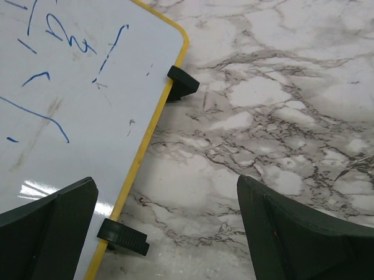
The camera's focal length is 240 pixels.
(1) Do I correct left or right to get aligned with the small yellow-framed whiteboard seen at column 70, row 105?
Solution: Left.
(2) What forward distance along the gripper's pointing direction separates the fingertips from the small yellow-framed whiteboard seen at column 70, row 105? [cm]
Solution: 6.4 cm.
